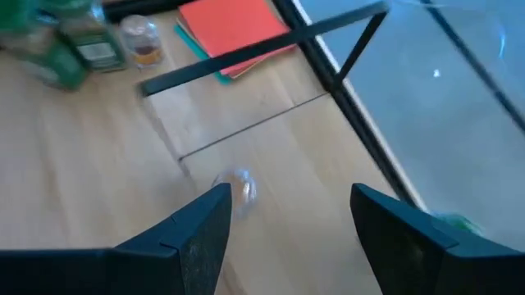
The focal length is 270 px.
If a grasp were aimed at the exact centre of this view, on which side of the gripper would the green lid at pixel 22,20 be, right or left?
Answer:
Left
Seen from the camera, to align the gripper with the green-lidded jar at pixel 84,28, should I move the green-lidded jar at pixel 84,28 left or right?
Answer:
Right
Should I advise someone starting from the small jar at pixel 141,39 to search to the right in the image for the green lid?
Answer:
No
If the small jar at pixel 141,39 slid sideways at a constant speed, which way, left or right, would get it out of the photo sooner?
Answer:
Left
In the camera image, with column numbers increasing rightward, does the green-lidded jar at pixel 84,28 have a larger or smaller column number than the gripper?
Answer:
Smaller
